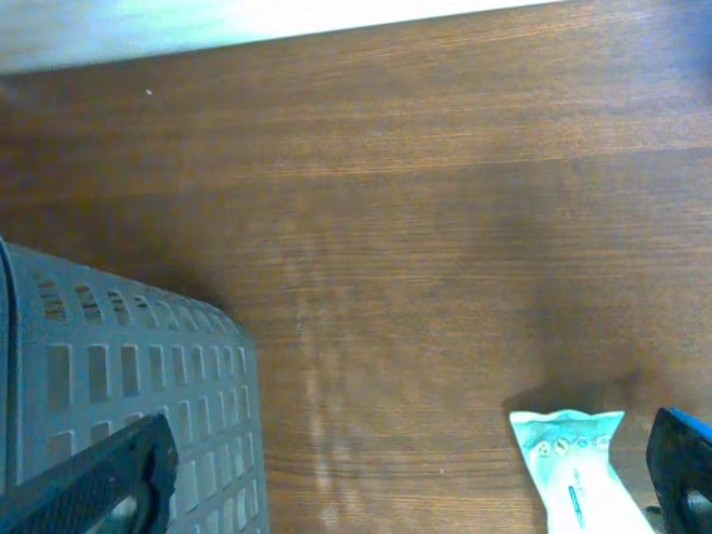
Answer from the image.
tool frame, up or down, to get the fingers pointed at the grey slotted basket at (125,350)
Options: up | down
down
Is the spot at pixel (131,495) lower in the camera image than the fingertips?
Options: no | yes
yes
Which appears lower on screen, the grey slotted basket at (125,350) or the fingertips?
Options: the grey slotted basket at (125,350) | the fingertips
the fingertips
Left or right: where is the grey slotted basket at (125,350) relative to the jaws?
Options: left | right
left
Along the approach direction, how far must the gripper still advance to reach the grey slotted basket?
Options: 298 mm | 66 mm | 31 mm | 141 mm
141 mm
